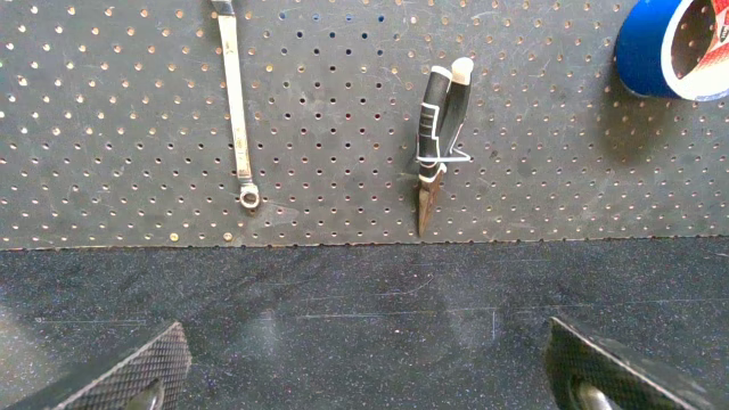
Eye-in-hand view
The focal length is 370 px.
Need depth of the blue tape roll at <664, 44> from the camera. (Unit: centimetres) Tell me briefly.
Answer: Somewhere near 27.5 centimeters.
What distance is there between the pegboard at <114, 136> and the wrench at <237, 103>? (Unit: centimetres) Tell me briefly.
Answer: Best guess: 11.4 centimeters.
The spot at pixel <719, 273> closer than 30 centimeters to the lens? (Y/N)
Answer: N
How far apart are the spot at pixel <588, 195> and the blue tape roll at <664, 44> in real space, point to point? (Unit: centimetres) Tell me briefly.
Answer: I get 14.8 centimeters.
